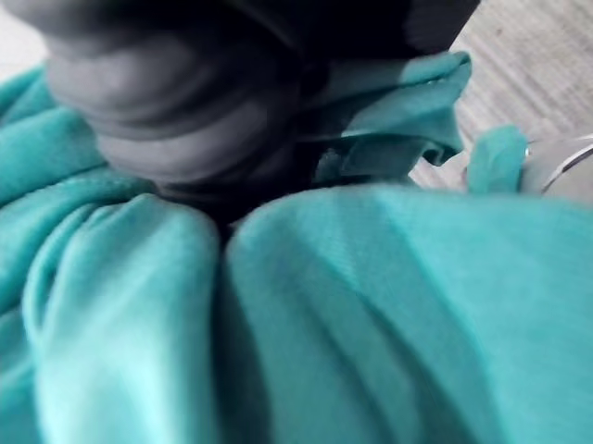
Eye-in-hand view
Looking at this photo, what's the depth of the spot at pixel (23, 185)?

6.8 cm

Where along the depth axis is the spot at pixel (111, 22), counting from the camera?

3.6 cm

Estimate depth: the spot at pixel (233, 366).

4.5 cm

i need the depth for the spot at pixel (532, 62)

60.9 cm

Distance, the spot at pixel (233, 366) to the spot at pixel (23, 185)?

6.9 cm

